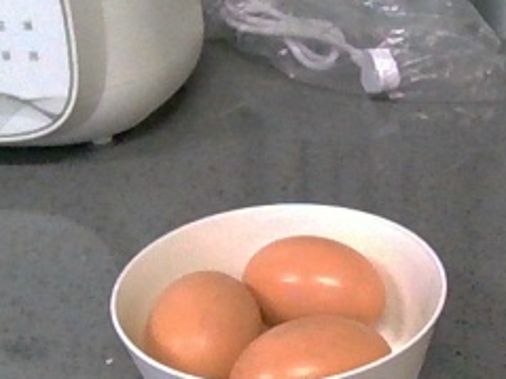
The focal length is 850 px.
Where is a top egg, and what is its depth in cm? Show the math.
Location: (305, 274)
Opposite edges: (242, 278), (382, 281)
Size in the image = sqrt((382 - 242)^2 + (281 - 278)^2) = 140 px
True size ≈ 5.3 cm
Depth = focal length * true size / size in the image = 850 * 5.3 / 140 = 32.2 cm
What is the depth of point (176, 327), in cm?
29.0
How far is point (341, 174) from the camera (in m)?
0.488
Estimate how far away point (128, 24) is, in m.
0.475
